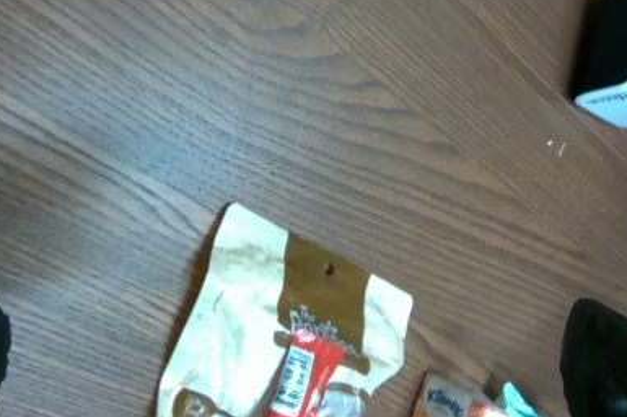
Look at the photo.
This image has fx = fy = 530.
gripper tip distance to the beige snack bag located at 282,287: 196 mm
sideways offset of the barcode located at 289,399 from fingertips: 6 mm to the right
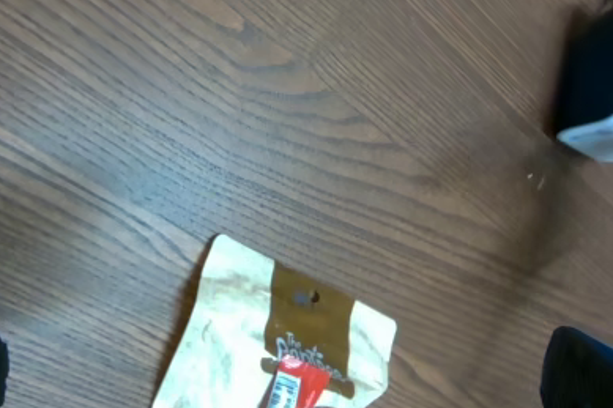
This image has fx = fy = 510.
gripper tip distance to the brown-and-white snack bag located at 268,315: 199 mm
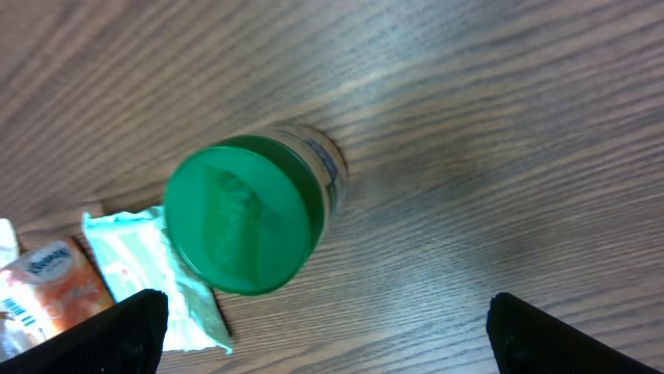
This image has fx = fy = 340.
gripper tip distance to the snack bag located at 54,292: 249 mm
